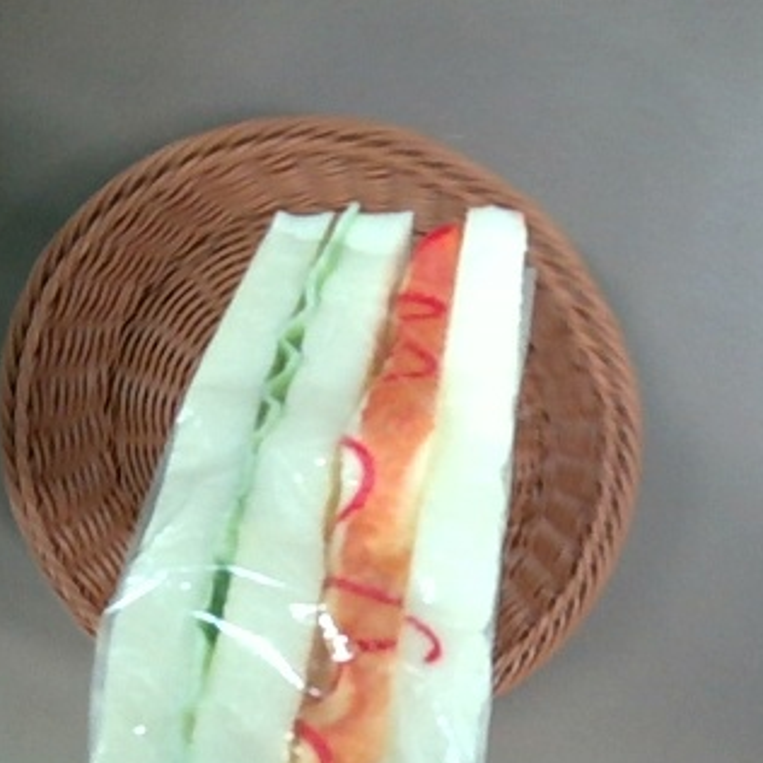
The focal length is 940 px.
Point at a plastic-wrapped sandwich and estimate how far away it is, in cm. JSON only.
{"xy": [295, 641], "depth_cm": 12.8}
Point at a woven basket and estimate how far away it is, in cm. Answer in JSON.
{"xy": [124, 300], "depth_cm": 44.3}
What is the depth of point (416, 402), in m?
0.152
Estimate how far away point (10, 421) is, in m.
0.430
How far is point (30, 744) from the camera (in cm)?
55.6
